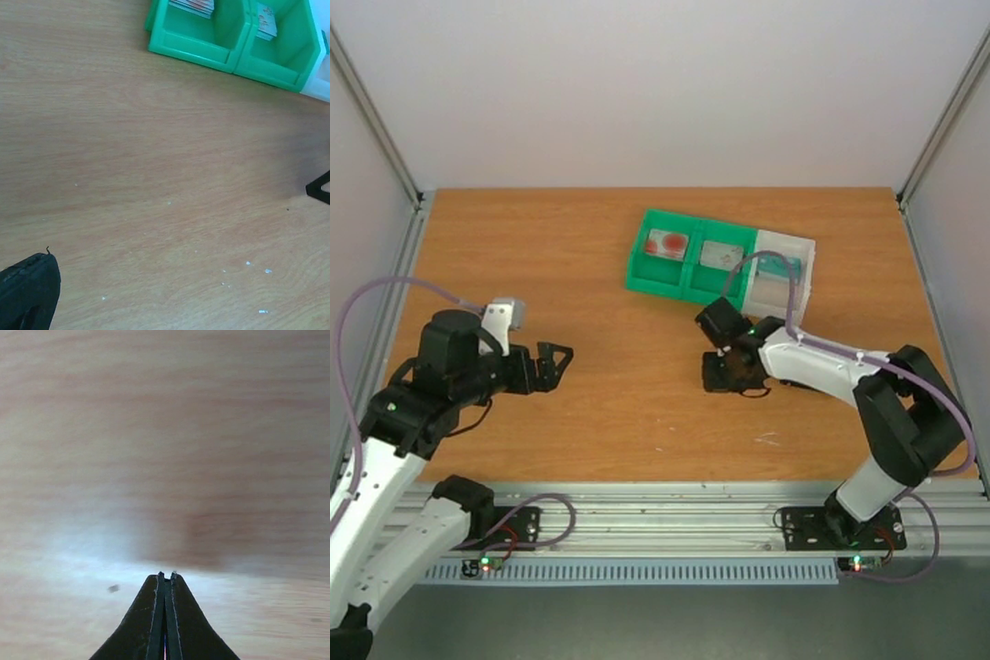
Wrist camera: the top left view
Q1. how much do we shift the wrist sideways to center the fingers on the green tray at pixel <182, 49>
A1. Estimate: 23 mm left.

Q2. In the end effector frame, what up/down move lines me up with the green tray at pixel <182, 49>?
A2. Should be 40 mm up.

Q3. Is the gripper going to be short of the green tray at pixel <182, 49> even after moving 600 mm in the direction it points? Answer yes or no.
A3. No

